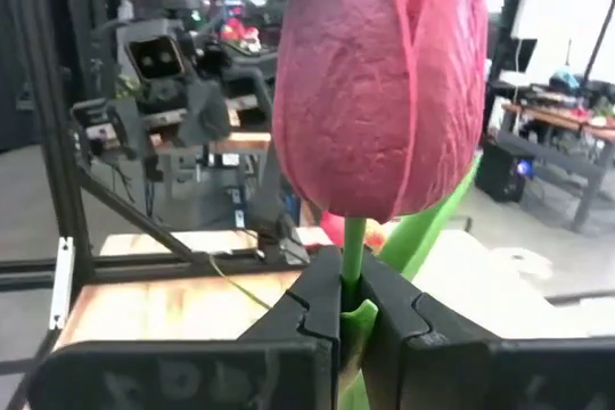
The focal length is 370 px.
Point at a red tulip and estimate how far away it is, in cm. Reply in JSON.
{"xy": [378, 104], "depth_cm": 7.3}
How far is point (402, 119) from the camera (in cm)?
7.3
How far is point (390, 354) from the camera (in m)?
0.065
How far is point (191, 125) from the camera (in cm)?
36.0
